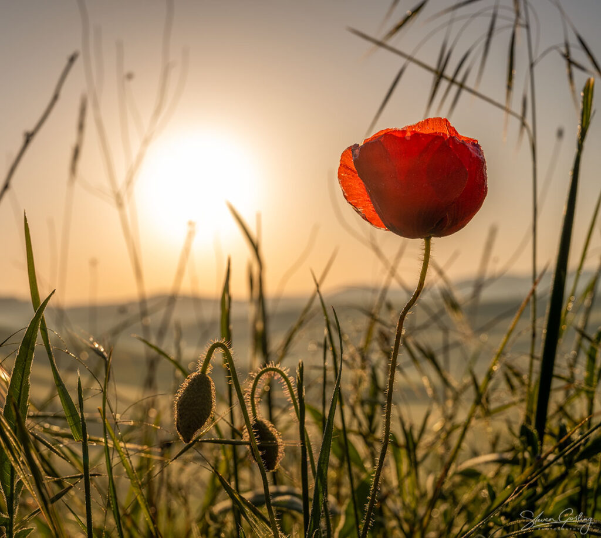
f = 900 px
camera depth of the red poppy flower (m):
0.292
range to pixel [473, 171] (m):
0.293
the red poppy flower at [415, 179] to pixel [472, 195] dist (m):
0.020
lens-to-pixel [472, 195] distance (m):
0.295
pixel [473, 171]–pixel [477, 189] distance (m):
0.006
